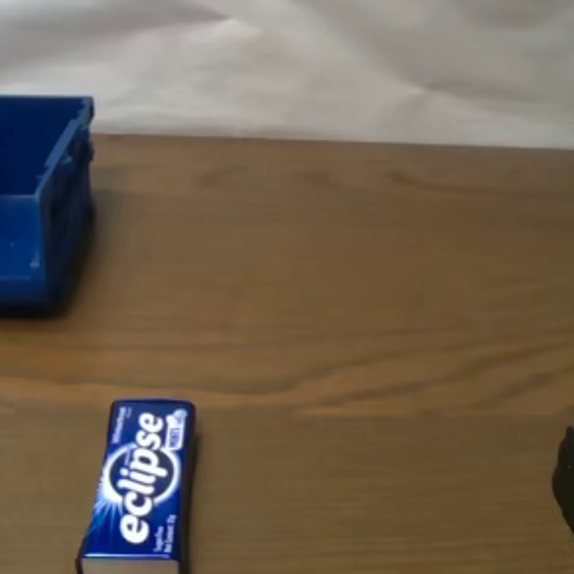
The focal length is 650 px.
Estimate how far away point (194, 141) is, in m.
0.60
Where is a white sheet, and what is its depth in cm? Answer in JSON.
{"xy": [557, 4], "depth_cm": 55.7}
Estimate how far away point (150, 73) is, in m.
0.57
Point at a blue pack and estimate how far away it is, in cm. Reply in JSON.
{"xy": [137, 533], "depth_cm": 23.6}
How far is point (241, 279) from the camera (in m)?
0.42
